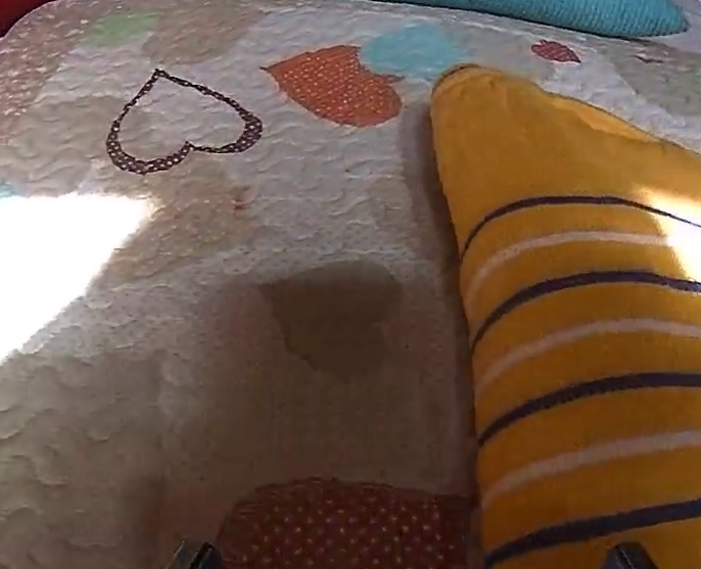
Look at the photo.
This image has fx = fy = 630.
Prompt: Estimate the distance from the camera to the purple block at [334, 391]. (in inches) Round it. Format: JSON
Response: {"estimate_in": null}

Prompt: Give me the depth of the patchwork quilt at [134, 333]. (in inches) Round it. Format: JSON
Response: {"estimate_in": 10}

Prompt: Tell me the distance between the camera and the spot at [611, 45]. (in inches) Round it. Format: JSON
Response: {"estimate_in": 21}

